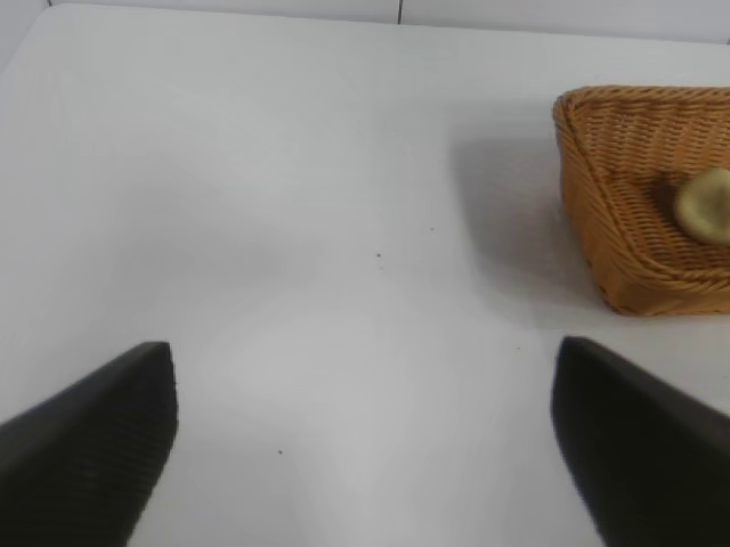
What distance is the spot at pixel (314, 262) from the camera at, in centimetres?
44.8 cm.

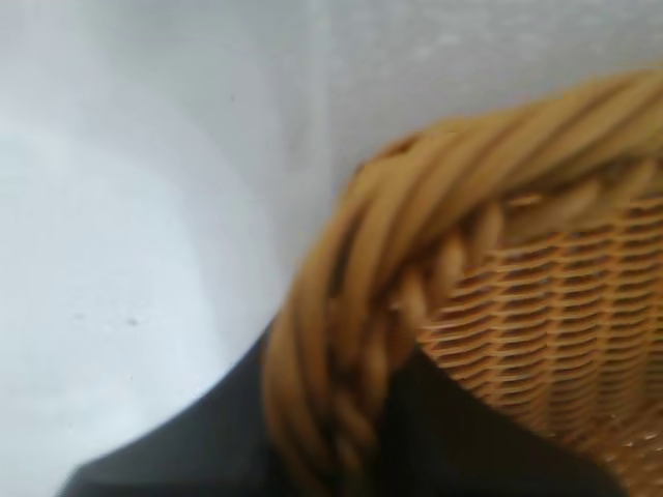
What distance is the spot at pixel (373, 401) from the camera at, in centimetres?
8.7 cm.

